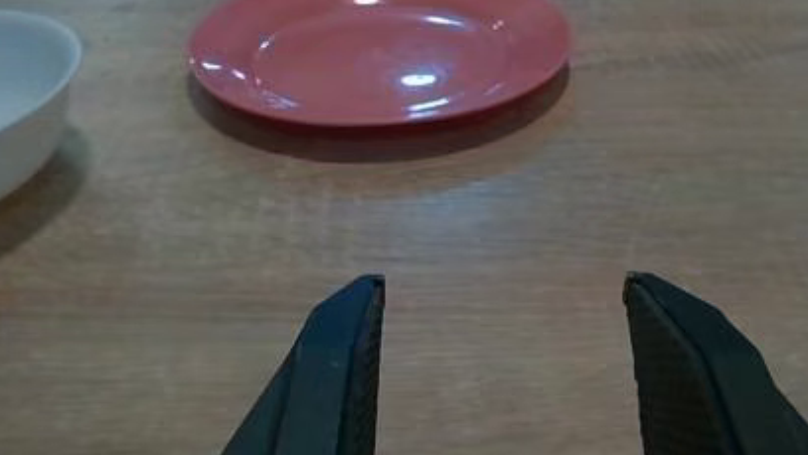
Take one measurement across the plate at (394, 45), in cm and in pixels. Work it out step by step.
Real size ≈ 19.4 cm
Endpoints: (190, 45), (569, 45)
Apparent size = 569 - 190 = 379 px
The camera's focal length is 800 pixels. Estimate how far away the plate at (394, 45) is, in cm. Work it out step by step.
Depth = focal length * real size / apparent size = 800 * 19.4 / 379 = 40.9 cm
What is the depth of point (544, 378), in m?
0.248
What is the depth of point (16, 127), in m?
0.298
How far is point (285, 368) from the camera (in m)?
0.082
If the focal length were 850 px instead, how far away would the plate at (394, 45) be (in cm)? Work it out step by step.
Depth = focal length * real size / apparent size = 850 * 19.4 / 379 = 43.5 cm
